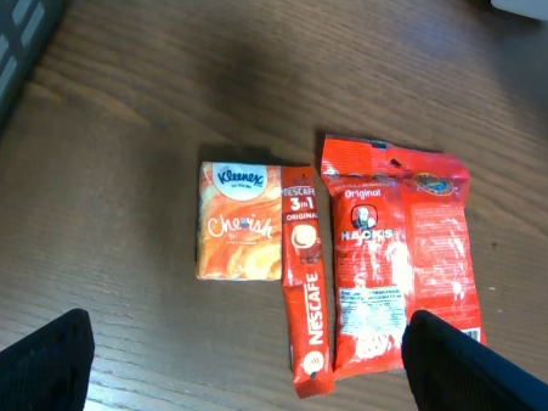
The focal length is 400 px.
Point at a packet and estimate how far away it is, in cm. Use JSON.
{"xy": [396, 186], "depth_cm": 27.2}
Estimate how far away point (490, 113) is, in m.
0.35
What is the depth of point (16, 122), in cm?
25.8
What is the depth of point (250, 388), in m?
0.26
